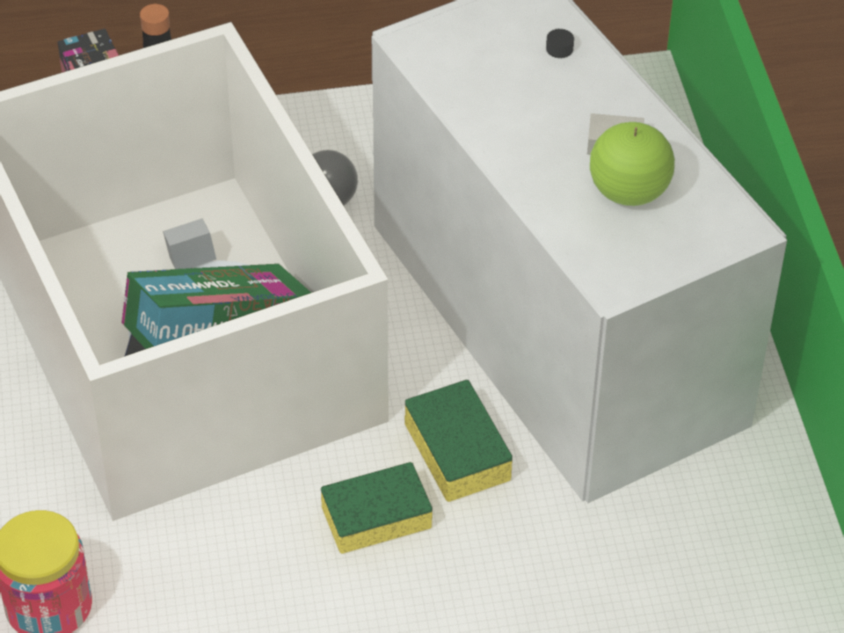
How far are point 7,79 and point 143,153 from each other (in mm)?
1431

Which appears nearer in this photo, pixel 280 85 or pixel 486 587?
pixel 486 587

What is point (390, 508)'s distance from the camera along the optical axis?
225.7cm

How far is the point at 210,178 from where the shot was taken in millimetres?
2575

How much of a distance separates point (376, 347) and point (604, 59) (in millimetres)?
370

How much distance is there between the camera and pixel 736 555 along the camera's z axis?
2266mm

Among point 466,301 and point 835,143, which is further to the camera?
point 835,143

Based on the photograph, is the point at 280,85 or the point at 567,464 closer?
the point at 567,464

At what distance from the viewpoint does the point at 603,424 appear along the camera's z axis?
2215 millimetres

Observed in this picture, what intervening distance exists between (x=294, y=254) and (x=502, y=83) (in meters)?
0.316

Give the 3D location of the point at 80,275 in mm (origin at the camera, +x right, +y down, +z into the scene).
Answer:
(-369, -44, 2495)

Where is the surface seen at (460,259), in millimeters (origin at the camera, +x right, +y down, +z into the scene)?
(39, -58, 2354)

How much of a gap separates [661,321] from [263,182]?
53.7cm

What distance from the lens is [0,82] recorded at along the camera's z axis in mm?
3857

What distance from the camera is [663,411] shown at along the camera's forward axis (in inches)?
88.87

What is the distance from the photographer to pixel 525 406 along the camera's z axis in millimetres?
2347

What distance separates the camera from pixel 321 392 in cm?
228.6
